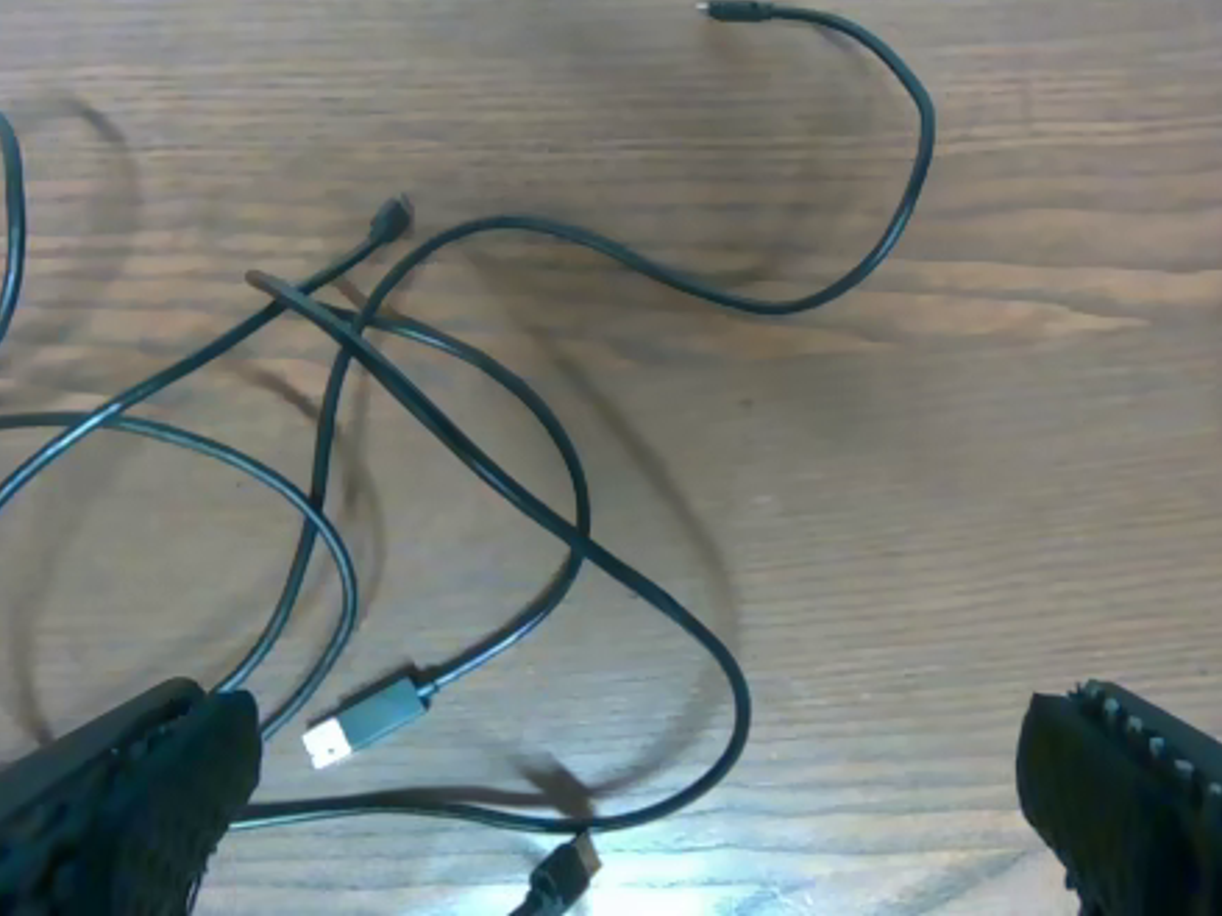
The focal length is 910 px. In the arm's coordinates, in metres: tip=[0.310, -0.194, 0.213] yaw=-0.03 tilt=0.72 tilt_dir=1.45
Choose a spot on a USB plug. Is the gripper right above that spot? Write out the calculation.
USB plug: pixel (366, 730)
Going straight down, the gripper lands at: (586, 681)
Offset right in the image ≈ -0.072 m
Offset up in the image ≈ -0.016 m
Image right, in the arm's axes = (cos(yaw), sin(yaw)) = (cos(-0.03), sin(-0.03)) = (1.000, -0.030)
Image up, in the arm's axes = (-sin(yaw), cos(yaw)) = (0.030, 1.000)
Move = offset right * image right + offset up * image up = -0.072 * (1.000, -0.030) + (-0.016) * (0.030, 1.000) = (-0.072, -0.014) m
Target = tip + move = (0.310, -0.194) + (-0.072, -0.014) = (0.238, -0.208) m
Length of the move = sqrt((-0.072)^2 + (-0.014)^2) = 0.073 m
Lined up (within 0.02 m)? 0.073 >= 0.02, so no
